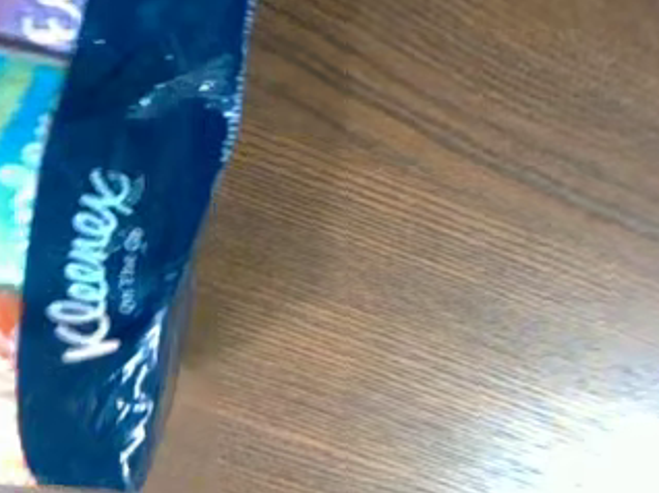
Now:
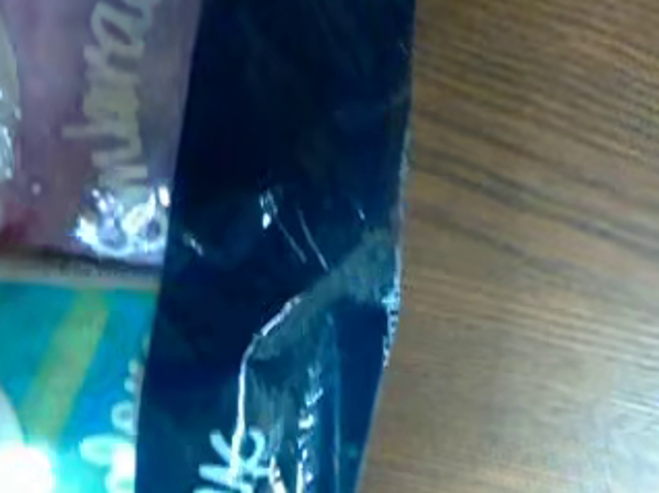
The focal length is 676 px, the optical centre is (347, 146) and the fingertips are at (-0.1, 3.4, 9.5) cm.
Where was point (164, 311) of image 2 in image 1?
[70, 83]
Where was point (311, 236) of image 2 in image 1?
[178, 45]
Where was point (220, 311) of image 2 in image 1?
[108, 82]
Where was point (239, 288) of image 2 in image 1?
[123, 70]
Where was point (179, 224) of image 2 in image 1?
[88, 24]
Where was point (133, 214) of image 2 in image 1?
[57, 11]
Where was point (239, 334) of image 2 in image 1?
[120, 103]
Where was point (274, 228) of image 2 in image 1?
[153, 34]
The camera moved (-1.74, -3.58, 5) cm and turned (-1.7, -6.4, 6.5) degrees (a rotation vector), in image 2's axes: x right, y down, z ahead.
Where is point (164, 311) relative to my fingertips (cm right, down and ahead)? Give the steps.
In image 1: (70, 83)
Lens distortion: small
With the camera's turn undone = (70, 83) rotated by (1.7, 6.4, -6.5) degrees = (148, 92)
Disparity in y = 92 − 311 = -219 px
Pixels from centre = 92 − 146 = -54 px
Depth = (focal length × move down − pixels from centre × move ahead) ÷ disparity = (676 × (-3.58) − (-54) × 5) ÷ (-219) = (-2420.08 − (-270)) ÷ (-219) = -2150.08 ÷ (-219) = 9.8 cm
Right of the camera = (x − centre x) × depth ÷ focal length = (164 − 347) × 9.8 ÷ 676 = -2.7 cm
Down from the camera = (y − centre y) × depth ÷ focal length = (311 − 146) × 9.8 ÷ 676 = 2.4 cm
Offset = (right, down, depth) − fingertips = (-2.7, 2.4, 9.8) − (-0.1, 3.4, 9.5) = (-2.6, -1.0, 0.3) cm
Would closing now pinch that exact spot? maybe
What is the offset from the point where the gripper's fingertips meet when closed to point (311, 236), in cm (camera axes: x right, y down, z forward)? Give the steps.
In image 1: (178, 45)
Lens distortion: small
With the camera's turn undone = (178, 45) rotated by (1.7, 6.4, -6.5) degrees = (244, 42)
Disparity in y = 42 − 236 = -194 px
Pixels from centre = 42 − 146 = -104 px
Depth = (focal length × move down − pixels from centre × move ahead) ÷ disparity = (676 × (-3.58) − (-104) × 5) ÷ (-194) = (-2420.08 − (-520)) ÷ (-194) = -1900.08 ÷ (-194) = 9.8 cm
Right of the camera = (x − centre x) × depth ÷ focal length = (311 − 347) × 9.8 ÷ 676 = -0.5 cm
Down from the camera = (y − centre y) × depth ÷ focal length = (236 − 146) × 9.8 ÷ 676 = 1.3 cm
Offset = (right, down, depth) − fingertips = (-0.5, 1.3, 9.8) − (-0.1, 3.4, 9.5) = (-0.4, -2.1, 0.3) cm
Would closing now pinch that exact spot? maybe
